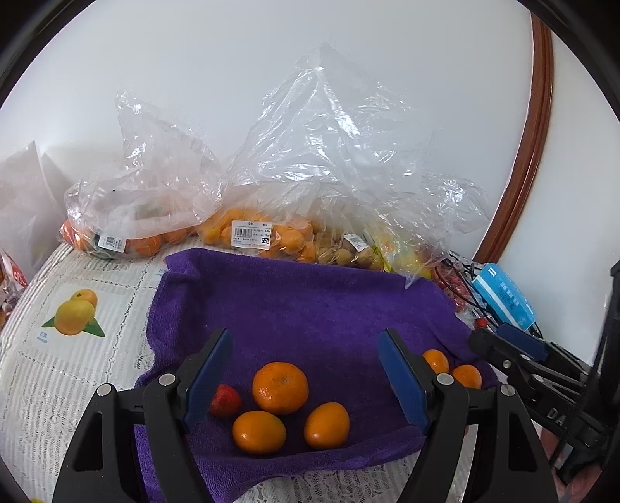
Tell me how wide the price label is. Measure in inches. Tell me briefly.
Close to 1.5 inches.
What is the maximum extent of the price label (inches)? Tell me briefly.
Looks like 2.2 inches.
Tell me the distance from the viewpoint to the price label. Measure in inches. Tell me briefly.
Roughly 12.4 inches.
